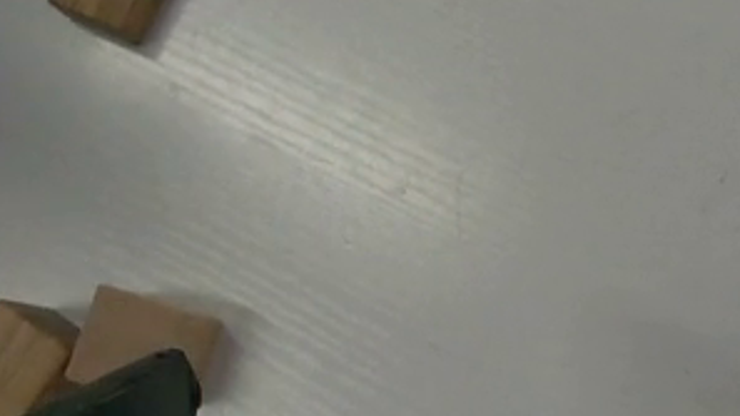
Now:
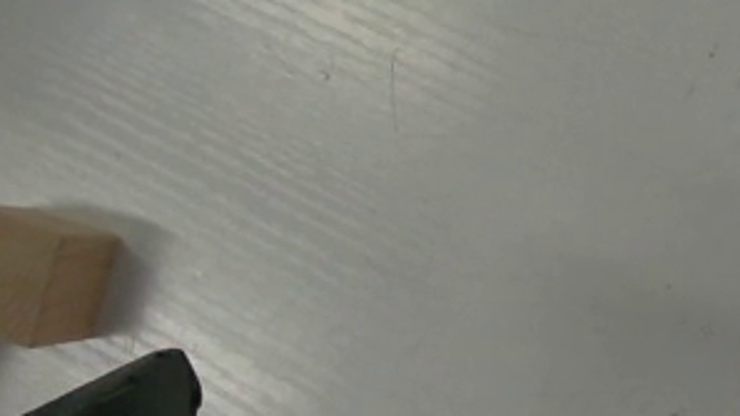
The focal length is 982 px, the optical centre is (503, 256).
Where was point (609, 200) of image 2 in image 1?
[635, 298]
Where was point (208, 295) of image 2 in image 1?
[294, 371]
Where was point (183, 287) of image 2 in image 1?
[271, 364]
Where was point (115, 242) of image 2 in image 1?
[218, 325]
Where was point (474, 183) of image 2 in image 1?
[523, 282]
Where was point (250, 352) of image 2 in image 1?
out of view
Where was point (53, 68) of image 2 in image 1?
[175, 179]
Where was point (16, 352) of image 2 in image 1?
out of view
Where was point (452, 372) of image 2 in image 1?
out of view
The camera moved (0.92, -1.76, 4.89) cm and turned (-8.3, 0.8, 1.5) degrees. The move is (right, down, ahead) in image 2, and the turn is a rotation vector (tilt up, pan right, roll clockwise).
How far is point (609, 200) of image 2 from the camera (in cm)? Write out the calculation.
In image 1: (635, 298)
Lens distortion: small
With the camera's turn undone = (635, 298) rotated by (8.3, -0.8, -1.5) degrees = (621, 152)
Disparity in y = 152 − 200 = -48 px
Pixels from centre = 152 − 256 = -104 px
Depth = (focal length × move down − pixels from centre × move ahead) / disparity = (982 × (-1.76) − (-104) × 4.89) / (-48) = (-1728.32 − (-508.56)) / (-48) = -1219.76 / (-48) = 25.4 cm
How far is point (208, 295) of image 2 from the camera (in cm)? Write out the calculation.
In image 1: (294, 371)
Lens distortion: small
With the camera's turn undone = (294, 371) rotated by (8.3, -0.8, -1.5) degrees = (282, 234)
Disparity in x = 282 − 208 = 74 px
Pixels from centre = 282 − 503 = -221 px
Depth = (focal length × move right − pixels from centre × move ahead) / disparity = (982 × 0.92 − (-221) × 4.89) / 74 = (903.44 − (-1080.69)) / 74 = 1984.13 / 74 = 26.8 cm
